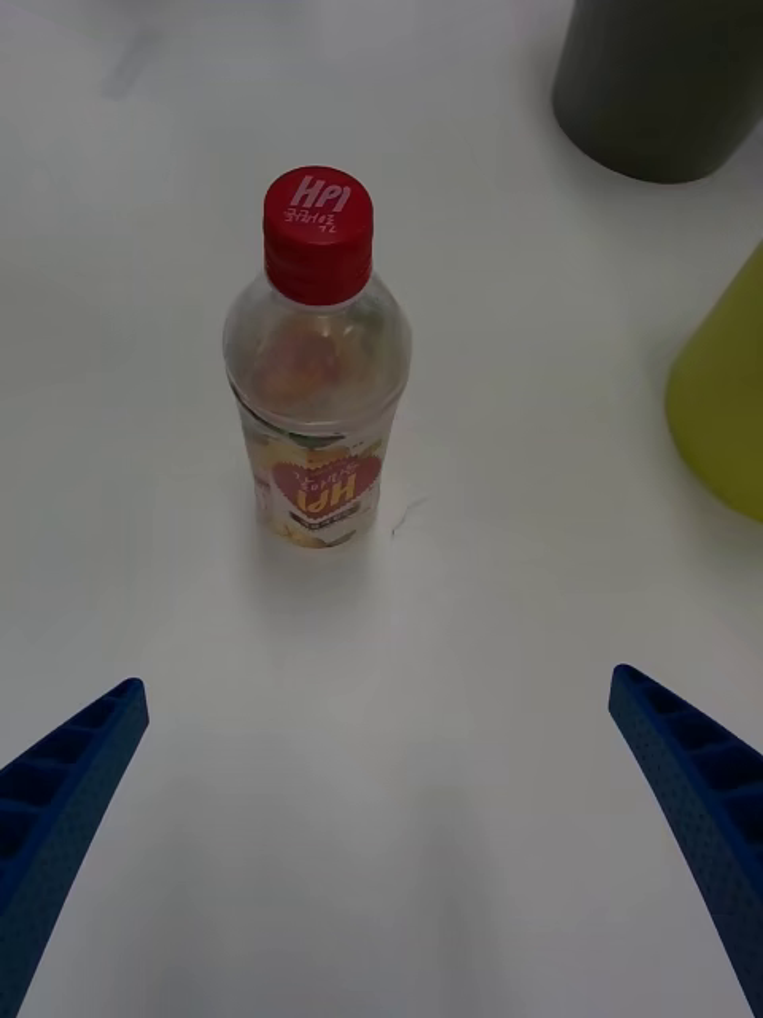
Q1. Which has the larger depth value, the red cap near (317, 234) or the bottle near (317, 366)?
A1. bottle

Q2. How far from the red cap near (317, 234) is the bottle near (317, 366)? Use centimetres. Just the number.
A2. 4.5

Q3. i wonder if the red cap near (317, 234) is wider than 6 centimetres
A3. No

